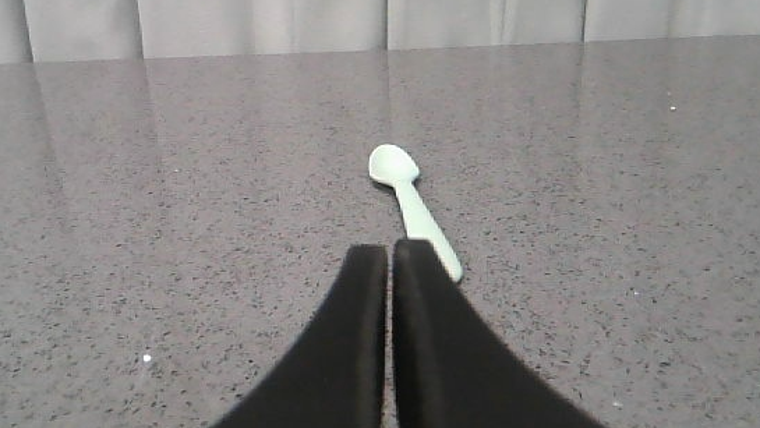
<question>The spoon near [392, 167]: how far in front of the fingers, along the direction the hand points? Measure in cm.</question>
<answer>30.8 centimetres</answer>
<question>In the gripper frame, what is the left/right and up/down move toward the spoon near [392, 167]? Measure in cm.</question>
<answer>right 0.9 centimetres / down 12.5 centimetres</answer>
